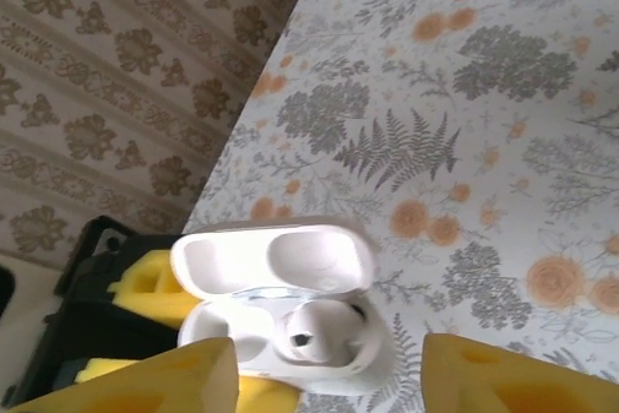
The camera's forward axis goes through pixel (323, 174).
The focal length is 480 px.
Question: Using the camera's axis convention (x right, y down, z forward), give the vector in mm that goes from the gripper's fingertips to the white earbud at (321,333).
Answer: -2, 3, 22

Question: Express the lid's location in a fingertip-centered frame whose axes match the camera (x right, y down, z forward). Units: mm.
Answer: -3, -15, 28

